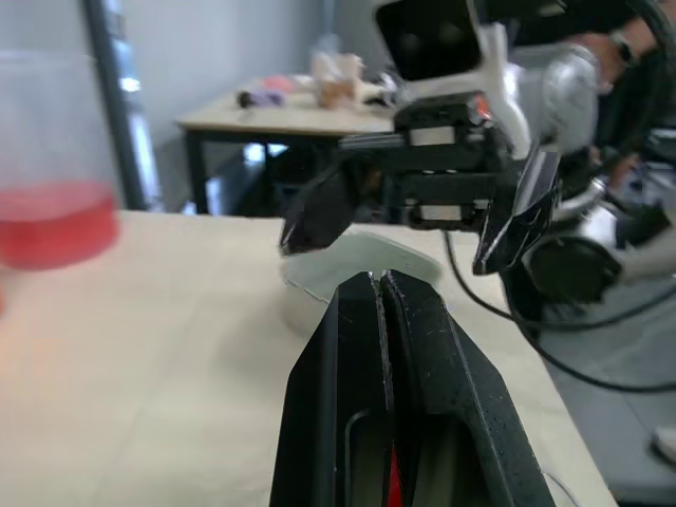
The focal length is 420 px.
[request] checking depth order, the point at (586, 117) or the point at (195, 329) nearer the camera? Answer in a sentence.
[reply] Comparing the point at (586, 117) with the point at (195, 329), the nearer to the camera is the point at (586, 117).
[request] How far back from the lens is the point at (184, 317)? Answer in a sentence.
[reply] From the lens, the point at (184, 317) is about 478 mm away.
[request] Estimate the true distance between the point at (581, 92) and the point at (485, 123). Answer in a sentence.
[reply] The actual distance between the point at (581, 92) and the point at (485, 123) is close to 133 mm.
